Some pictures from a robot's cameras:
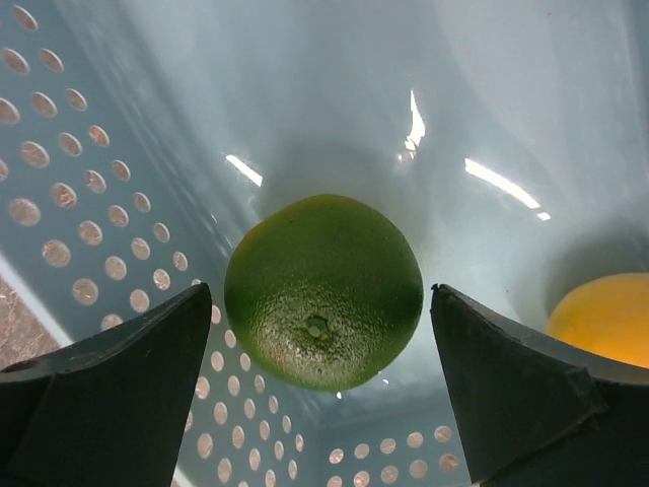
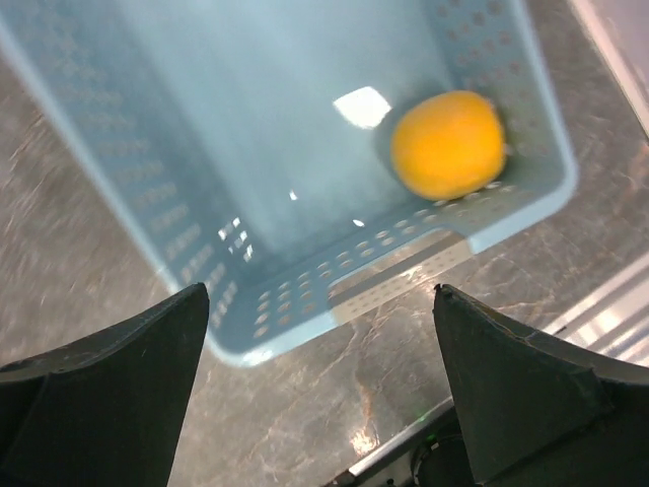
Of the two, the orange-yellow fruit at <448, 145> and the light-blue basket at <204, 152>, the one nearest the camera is the orange-yellow fruit.
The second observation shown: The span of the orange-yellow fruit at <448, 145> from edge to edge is 6.3 centimeters.
